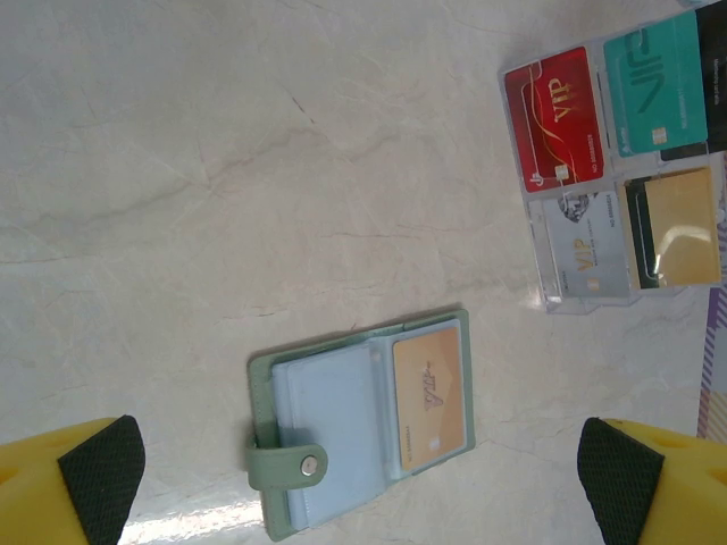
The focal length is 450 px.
How far must the fingertips go to be at the teal card at x=653, y=85? Measure in cm. Tell me briefly.
The fingertips are 34.9 cm from the teal card at x=653, y=85.
How far should the end effector advance along its axis to be level with the silver card at x=586, y=244? Measure in cm. Tell me briefly.
It's 25.5 cm.
How far in front of the end effector tip, along its axis, is the gold card at x=429, y=394? Measure in cm. Tell me briefly.
16.1 cm more.
In the direction the gripper is pointing, how far off is the red card at x=557, y=119? Measure in cm. Tell me briefly.
About 27.1 cm.
My hand camera: how far up or down to the red card at x=557, y=119 from my aim? Measure in cm. Tell me briefly.
Should be 3.2 cm up.
sideways offset the gold card at x=429, y=394 vs gripper
Measure in cm. Tell me briefly.
Roughly 4.8 cm right.
